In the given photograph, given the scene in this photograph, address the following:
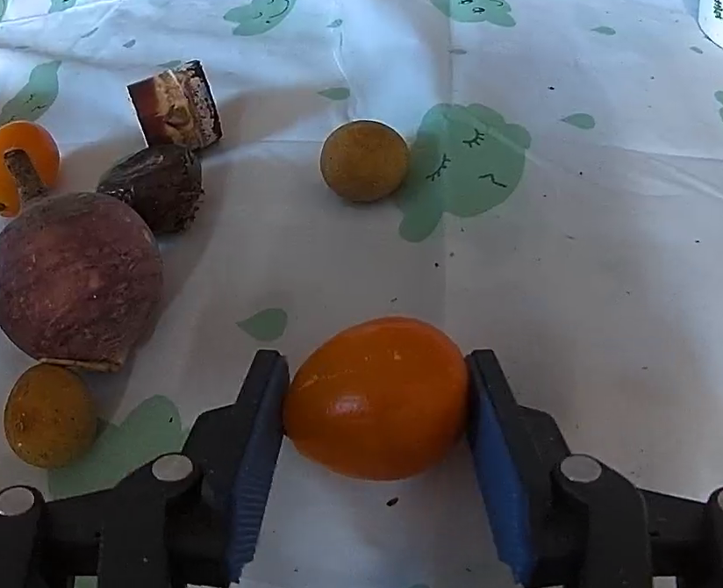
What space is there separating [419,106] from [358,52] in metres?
0.063

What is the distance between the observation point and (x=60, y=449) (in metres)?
0.114

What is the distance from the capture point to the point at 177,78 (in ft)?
0.586

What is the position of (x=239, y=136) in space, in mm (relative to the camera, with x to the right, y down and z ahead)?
(-49, -62, 203)

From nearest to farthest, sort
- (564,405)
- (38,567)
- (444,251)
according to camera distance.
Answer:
(38,567), (564,405), (444,251)

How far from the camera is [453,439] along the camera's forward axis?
0.347 ft

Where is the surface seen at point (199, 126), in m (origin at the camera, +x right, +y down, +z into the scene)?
(-0.060, -0.060, 0.185)

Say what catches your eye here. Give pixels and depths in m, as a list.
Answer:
- small orange (378, 399): 0.100 m

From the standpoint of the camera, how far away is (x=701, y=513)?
0.069 meters

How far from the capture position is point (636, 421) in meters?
0.119

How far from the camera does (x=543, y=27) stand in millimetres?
242

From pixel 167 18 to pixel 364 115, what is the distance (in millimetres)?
180

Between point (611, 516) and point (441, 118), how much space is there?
0.490 feet

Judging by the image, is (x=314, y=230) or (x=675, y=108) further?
(x=675, y=108)

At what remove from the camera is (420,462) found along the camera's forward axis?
104 millimetres

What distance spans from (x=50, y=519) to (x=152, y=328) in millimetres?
86

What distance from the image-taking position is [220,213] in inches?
6.96
